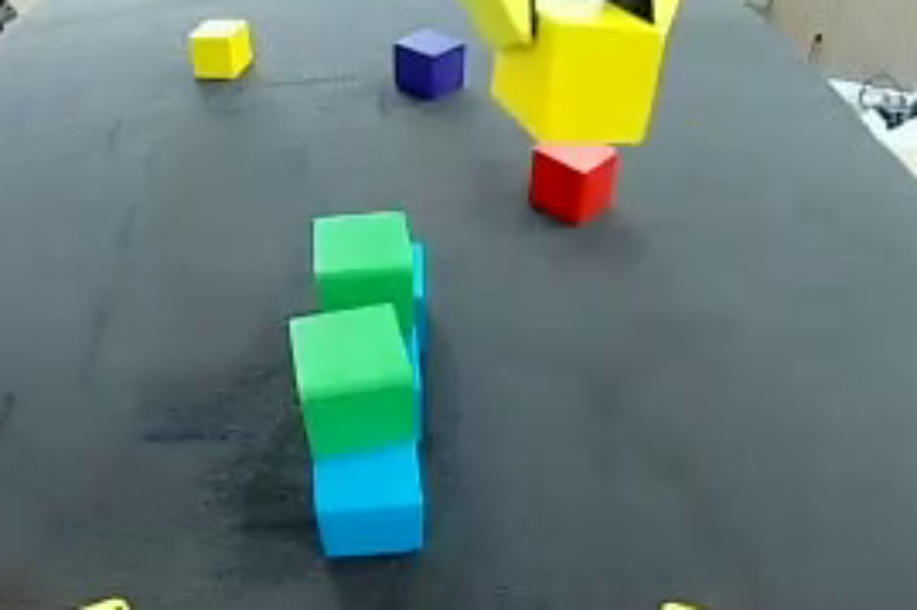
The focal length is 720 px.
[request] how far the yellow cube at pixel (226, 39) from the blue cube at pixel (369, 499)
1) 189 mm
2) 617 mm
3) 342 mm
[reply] 3) 342 mm
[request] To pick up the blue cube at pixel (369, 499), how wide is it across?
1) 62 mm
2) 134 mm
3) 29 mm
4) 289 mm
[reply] 3) 29 mm
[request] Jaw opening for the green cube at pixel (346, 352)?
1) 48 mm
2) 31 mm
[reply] 2) 31 mm
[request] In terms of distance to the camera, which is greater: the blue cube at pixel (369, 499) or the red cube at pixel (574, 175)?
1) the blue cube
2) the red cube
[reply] 2) the red cube
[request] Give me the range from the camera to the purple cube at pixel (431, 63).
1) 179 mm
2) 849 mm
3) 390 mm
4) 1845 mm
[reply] 3) 390 mm
